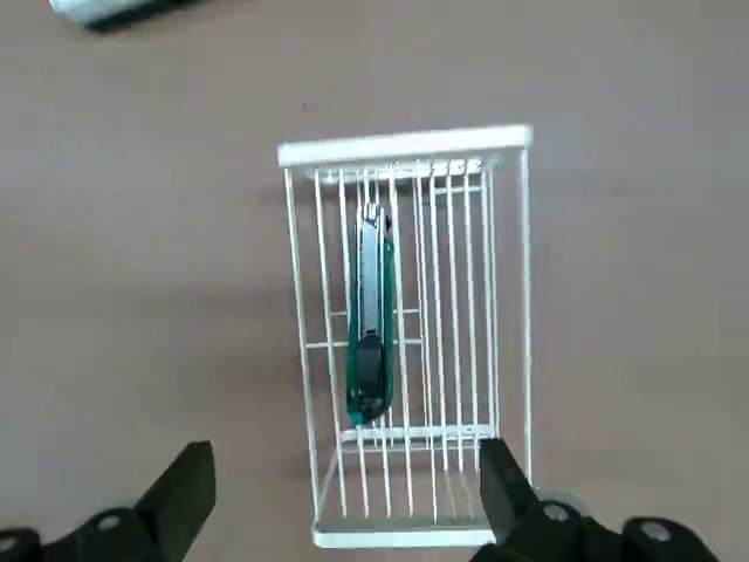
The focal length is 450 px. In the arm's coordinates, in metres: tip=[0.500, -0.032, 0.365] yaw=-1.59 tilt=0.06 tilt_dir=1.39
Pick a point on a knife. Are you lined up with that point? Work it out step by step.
Knife: pixel (369, 322)
Spot straight below the gripper: (384, 316)
Offset right in the image ≈ -0.013 m
Offset up in the image ≈ -0.004 m
Image right, in the arm's axes = (cos(yaw), sin(yaw)) = (cos(-1.59), sin(-1.59)) = (-0.019, -1.000)
Image up, in the arm's axes = (-sin(yaw), cos(yaw)) = (1.000, -0.019)
Move = offset right * image right + offset up * image up = -0.013 * (-0.019, -1.000) + (-0.004) * (1.000, -0.019) = (-0.004, 0.013) m
Target = tip + move = (0.500, -0.032) + (-0.004, 0.013) = (0.496, -0.019) m
Length of the move = sqrt((-0.004)^2 + 0.013^2) = 0.014 m
Lined up (within 0.02 m)? 0.014 < 0.02, so yes
